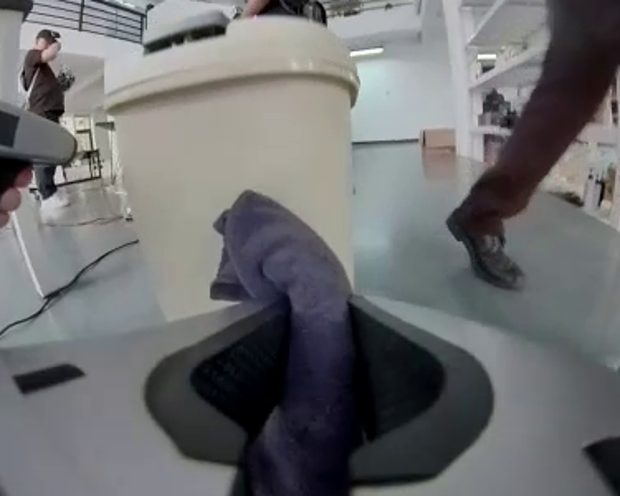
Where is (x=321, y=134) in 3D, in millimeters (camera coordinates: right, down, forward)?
(7, -73, 150)

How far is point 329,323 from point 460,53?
2.877 m

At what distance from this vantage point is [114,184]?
2.674 metres

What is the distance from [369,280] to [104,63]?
19.532 ft

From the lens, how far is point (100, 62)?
10.382ft

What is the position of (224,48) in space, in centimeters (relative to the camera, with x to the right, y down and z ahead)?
(-5.2, -11.1, 10.9)

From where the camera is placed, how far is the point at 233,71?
0.372 ft

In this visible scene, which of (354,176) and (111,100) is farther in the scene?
(354,176)

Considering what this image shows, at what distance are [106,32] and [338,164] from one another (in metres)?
6.582

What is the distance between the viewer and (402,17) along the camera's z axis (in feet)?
10.478

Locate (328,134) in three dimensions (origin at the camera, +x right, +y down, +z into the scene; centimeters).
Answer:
(1.2, -7.5, 15.4)

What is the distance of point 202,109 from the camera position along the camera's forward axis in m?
0.130

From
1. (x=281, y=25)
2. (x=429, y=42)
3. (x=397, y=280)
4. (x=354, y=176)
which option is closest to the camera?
(x=281, y=25)

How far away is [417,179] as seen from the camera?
1.504m

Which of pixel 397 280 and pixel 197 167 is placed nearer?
pixel 197 167

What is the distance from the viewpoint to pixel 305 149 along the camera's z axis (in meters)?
0.148

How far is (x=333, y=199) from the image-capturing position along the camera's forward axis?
0.179 m

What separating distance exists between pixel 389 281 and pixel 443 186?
994 millimetres

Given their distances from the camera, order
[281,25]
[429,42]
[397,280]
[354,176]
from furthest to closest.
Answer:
[429,42], [354,176], [397,280], [281,25]

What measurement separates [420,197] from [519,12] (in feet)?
5.177

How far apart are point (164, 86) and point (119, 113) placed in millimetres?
59

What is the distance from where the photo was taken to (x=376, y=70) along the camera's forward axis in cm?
463.6

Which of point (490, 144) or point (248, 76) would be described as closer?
point (248, 76)
